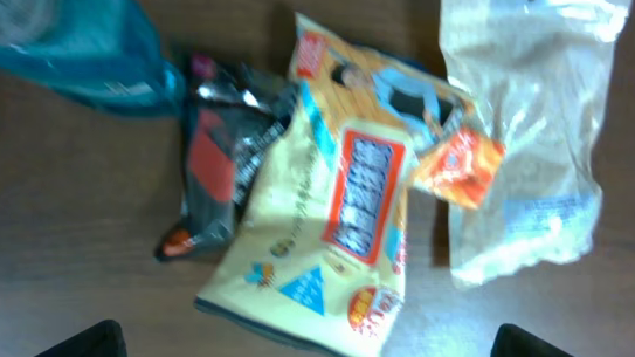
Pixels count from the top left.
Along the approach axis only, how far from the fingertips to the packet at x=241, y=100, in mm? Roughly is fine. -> 186
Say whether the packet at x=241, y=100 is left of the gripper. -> yes
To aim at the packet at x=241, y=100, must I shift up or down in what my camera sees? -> up
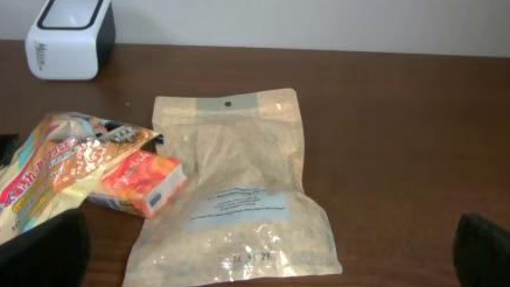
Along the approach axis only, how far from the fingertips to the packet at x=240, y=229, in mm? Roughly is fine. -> 128
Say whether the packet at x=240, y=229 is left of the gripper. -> yes
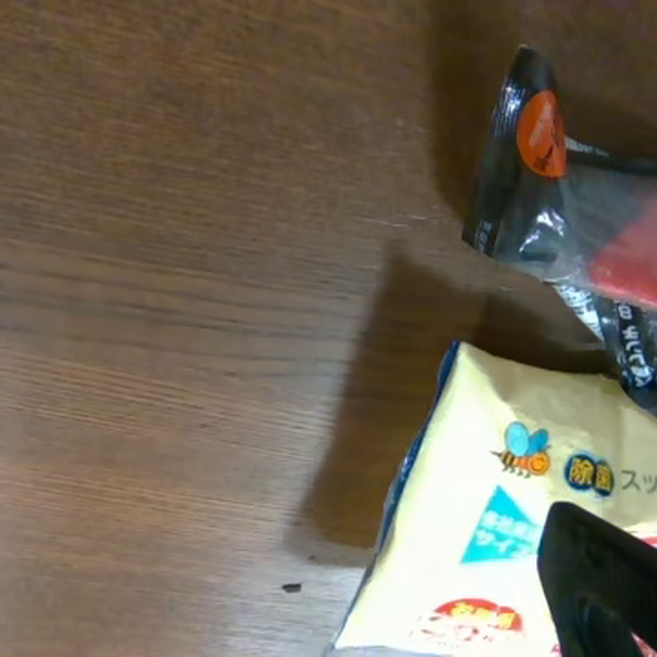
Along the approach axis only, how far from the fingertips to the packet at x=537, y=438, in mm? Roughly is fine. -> 88
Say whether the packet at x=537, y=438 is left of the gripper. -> no
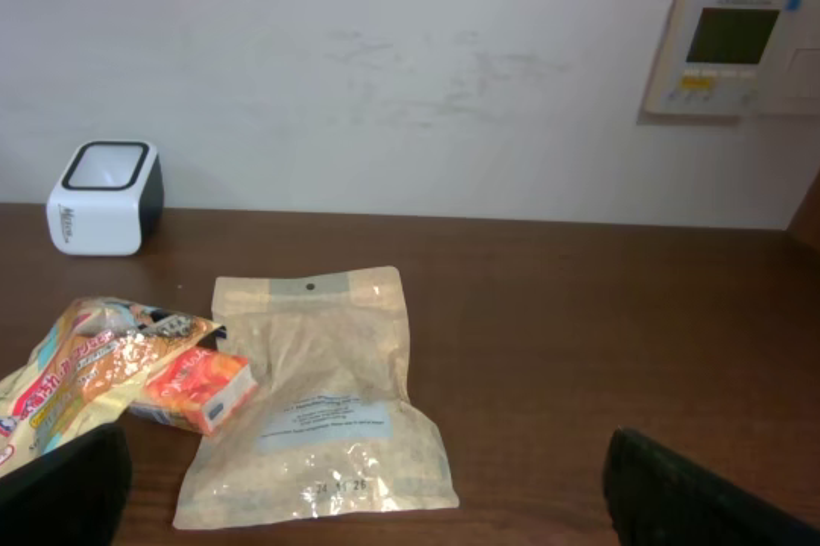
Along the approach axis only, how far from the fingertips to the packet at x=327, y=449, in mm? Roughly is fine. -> 128
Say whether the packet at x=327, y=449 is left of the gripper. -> yes
